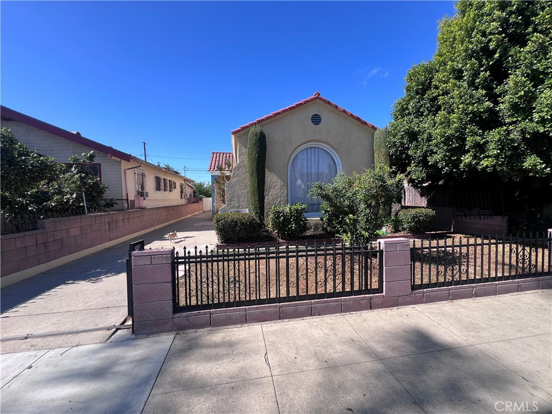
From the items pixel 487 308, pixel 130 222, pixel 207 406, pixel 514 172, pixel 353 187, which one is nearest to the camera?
pixel 207 406

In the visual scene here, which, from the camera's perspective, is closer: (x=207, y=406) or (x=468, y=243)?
(x=207, y=406)

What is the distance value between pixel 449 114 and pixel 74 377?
31.9ft

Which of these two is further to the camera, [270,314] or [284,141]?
[284,141]

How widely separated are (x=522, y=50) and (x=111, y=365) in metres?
10.3

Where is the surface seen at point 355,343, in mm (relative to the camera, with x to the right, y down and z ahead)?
(955, 1641, 2873)

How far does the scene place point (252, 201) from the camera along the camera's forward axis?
312 inches

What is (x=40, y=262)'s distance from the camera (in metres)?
5.70

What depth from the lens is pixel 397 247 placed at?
3660 millimetres

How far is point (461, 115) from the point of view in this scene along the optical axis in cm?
669

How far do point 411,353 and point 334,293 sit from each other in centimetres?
118

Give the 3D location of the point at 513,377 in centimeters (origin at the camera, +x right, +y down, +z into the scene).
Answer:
(230, 165, 232)

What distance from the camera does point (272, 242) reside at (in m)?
7.48

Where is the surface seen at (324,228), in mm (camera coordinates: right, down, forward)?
(1579, 697, 7832)

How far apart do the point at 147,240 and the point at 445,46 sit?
42.4 feet

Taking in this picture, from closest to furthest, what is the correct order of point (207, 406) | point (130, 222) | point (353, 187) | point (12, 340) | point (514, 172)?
1. point (207, 406)
2. point (12, 340)
3. point (353, 187)
4. point (514, 172)
5. point (130, 222)

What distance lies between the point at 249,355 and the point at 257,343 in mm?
233

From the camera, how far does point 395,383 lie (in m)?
2.27

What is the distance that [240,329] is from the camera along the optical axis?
3.20m

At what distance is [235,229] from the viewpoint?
23.7 feet

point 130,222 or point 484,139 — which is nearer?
point 484,139

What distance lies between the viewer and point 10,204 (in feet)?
20.2

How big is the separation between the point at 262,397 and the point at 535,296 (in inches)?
194
